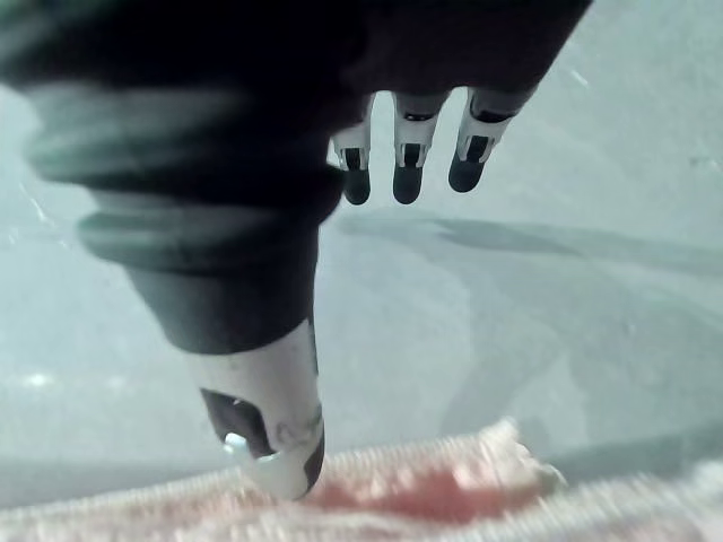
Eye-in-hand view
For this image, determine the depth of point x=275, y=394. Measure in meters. 0.071
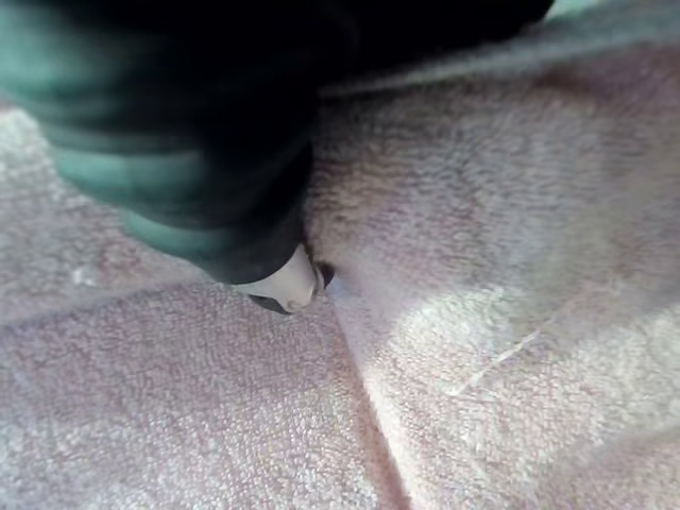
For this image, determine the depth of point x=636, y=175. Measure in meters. 0.094
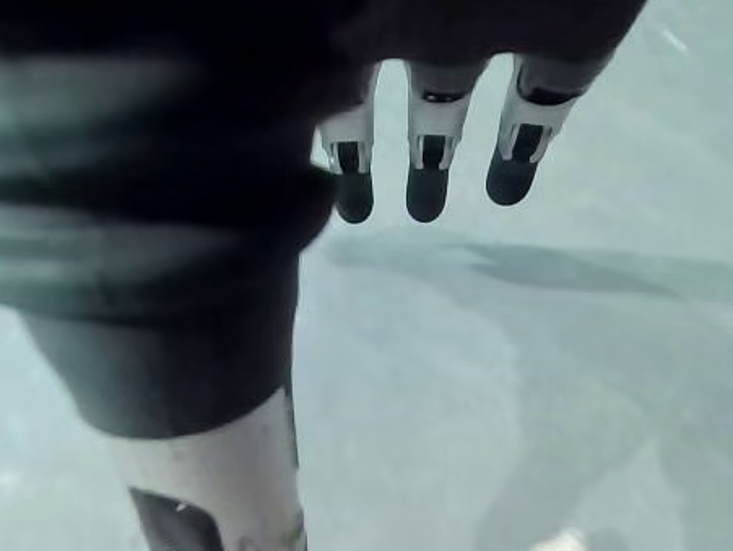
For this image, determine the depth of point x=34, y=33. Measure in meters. 0.038
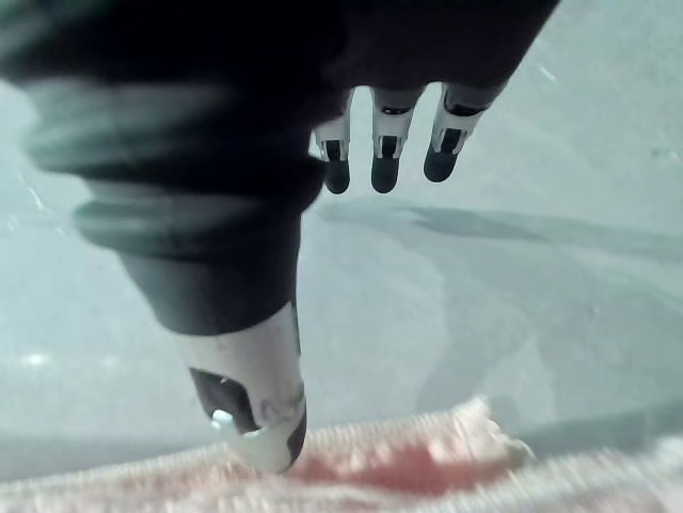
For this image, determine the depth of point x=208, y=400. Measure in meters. 0.077
